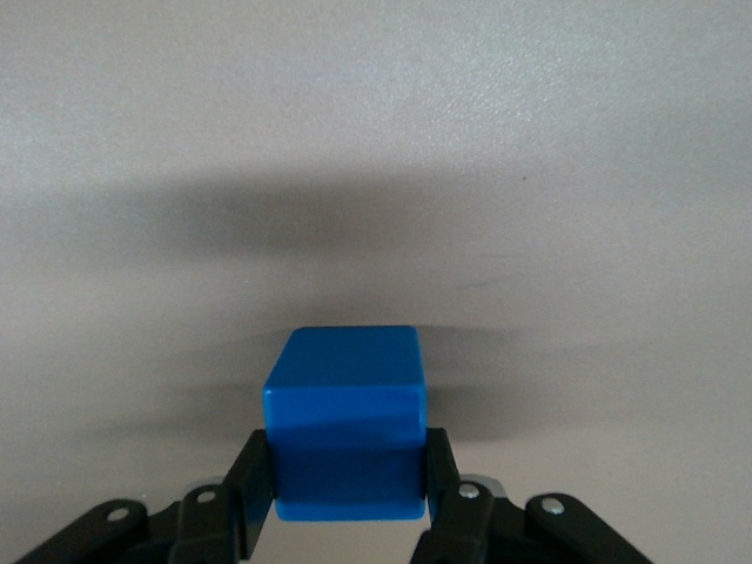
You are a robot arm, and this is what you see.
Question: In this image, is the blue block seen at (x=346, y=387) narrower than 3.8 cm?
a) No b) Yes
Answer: a

